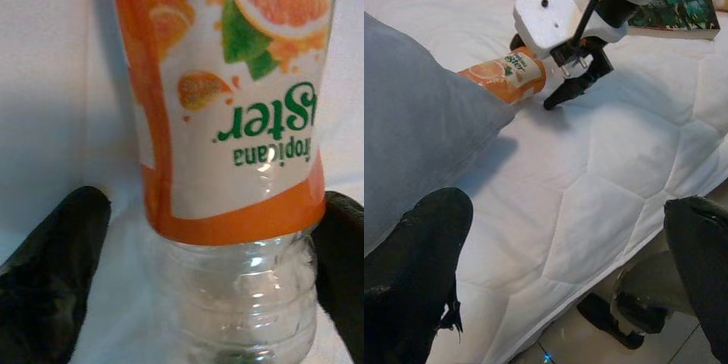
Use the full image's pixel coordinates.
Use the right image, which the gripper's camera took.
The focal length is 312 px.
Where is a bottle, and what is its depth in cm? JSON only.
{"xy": [506, 74], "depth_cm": 29.6}
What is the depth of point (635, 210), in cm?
35.1
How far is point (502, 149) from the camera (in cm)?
31.4
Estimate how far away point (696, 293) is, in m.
0.080
